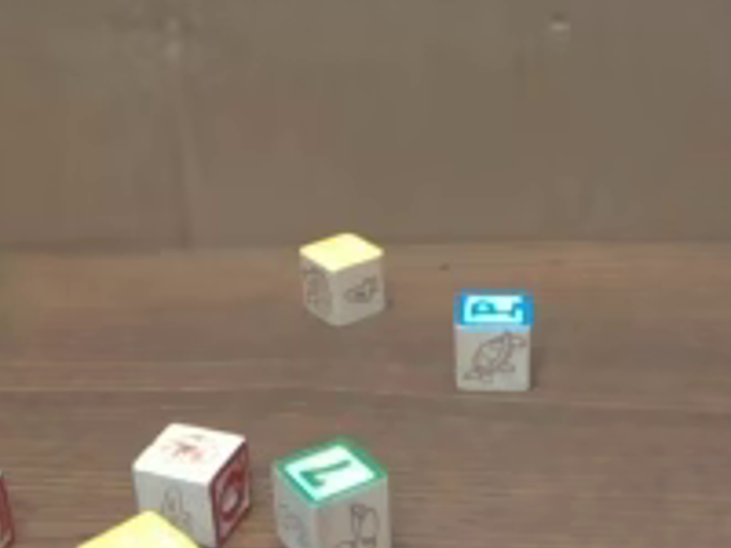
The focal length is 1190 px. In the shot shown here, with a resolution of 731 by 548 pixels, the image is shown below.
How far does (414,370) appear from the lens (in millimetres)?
515

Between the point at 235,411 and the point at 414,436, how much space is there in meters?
0.08

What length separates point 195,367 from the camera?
52.5 cm

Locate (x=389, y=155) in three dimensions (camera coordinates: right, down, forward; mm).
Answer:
(10, -62, 624)

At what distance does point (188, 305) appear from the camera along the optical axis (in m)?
0.58

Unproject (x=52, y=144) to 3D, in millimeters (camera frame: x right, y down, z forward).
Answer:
(-173, -72, 639)

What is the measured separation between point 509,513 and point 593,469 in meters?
0.04

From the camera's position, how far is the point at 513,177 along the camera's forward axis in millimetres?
624

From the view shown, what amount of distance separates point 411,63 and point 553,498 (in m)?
0.26

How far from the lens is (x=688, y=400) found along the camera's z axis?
0.48 meters

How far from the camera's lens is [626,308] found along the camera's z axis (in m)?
0.56

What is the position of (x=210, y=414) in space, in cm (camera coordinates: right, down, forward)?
(-6.6, 5.8, 48.9)

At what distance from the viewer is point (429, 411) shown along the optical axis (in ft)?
1.59

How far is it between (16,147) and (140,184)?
2.88 inches

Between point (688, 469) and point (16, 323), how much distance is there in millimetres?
318

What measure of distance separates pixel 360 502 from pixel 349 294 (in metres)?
0.18

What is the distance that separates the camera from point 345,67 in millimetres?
606

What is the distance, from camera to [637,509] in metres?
0.42
